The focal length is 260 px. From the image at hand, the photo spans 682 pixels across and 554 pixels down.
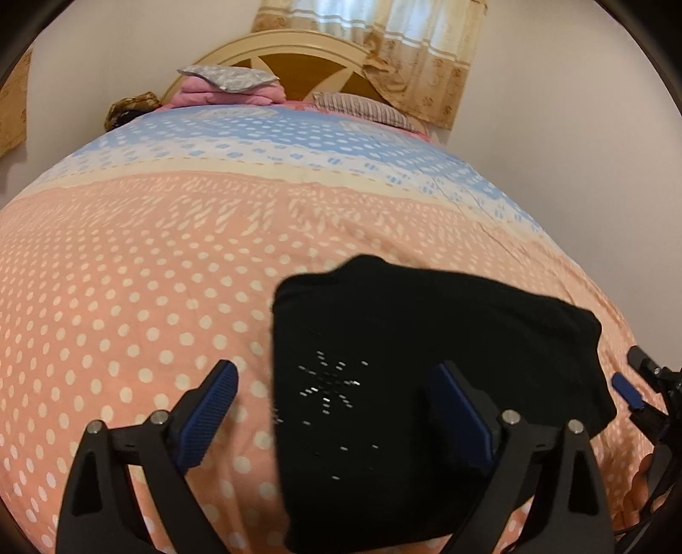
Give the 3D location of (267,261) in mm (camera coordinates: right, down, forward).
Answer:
(-50, -24, 198)

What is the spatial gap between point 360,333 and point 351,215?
0.537 feet

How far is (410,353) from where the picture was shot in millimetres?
143

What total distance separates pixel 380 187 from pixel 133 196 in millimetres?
343

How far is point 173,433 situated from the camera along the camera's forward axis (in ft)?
0.20

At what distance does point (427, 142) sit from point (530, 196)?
0.78 metres

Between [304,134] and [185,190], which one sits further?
[304,134]

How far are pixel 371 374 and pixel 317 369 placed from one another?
0.092ft

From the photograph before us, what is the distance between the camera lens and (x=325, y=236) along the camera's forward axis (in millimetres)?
233

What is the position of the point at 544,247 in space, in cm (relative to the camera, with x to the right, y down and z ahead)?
(44.0, -9.5, 40.8)

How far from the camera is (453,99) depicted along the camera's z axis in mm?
1232

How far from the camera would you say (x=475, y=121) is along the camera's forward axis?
1.36 m

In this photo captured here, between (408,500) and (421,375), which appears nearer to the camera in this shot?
(408,500)

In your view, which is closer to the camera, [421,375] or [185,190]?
[421,375]

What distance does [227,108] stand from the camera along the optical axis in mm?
767

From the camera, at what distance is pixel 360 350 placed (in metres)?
0.14

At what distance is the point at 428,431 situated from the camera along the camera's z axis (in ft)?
0.35
